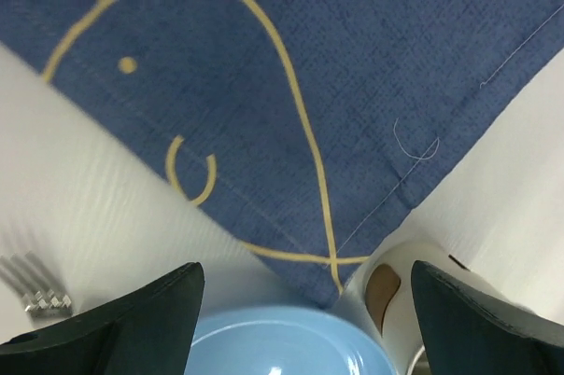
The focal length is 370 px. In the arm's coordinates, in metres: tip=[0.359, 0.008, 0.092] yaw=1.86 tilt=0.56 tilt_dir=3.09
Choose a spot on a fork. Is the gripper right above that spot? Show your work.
Fork: at (44, 296)
Where the gripper would land: (282, 216)
Gap right in the image ~ -0.141 m
Gap up in the image ~ -0.039 m
Image right, in the arm's axes = (cos(yaw), sin(yaw)) = (cos(1.86), sin(1.86)) = (-0.285, 0.958)
Image up, in the arm's axes = (-sin(yaw), cos(yaw)) = (-0.958, -0.285)
Move = gap right * image right + gap up * image up = -0.141 * (-0.285, 0.958) + (-0.039) * (-0.958, -0.285) = (0.078, -0.124) m
Target = tip + move = (0.359, 0.008) + (0.078, -0.124) = (0.437, -0.116) m
Distance to move = sqrt(0.078**2 + (-0.124)**2) = 0.146 m
Lined up (within 0.02 m)? 0.146 >= 0.02, so no
